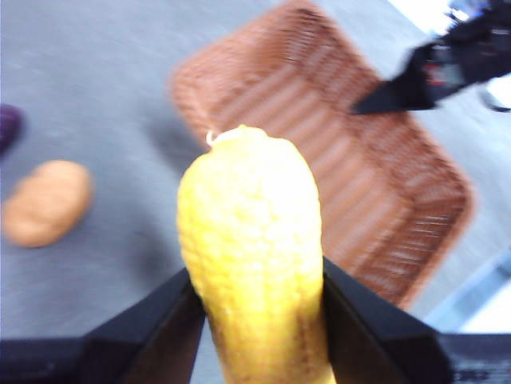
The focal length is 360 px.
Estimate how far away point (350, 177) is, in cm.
46.4
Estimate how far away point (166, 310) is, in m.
0.093
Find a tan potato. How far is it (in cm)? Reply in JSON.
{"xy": [49, 202], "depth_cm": 33.1}
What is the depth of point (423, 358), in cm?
6.8
